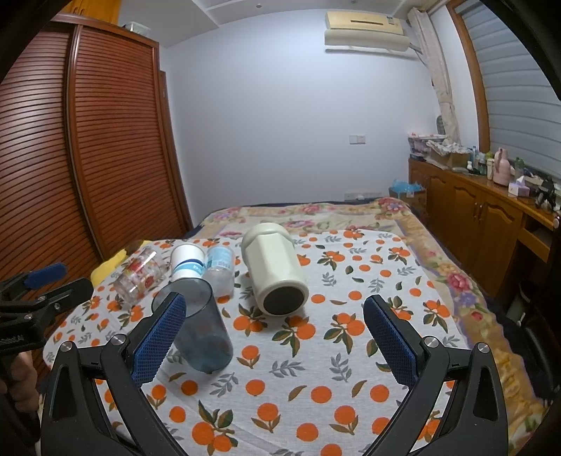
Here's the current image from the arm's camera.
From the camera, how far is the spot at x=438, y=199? Roughly 142.8 centimetres
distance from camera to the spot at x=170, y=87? Roughly 189.9 centimetres
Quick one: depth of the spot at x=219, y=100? Roughly 194.9 centimetres
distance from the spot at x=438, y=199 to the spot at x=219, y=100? Roughly 233.5 centimetres
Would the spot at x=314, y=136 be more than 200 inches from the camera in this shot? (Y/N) N
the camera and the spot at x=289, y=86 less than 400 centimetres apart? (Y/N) Y
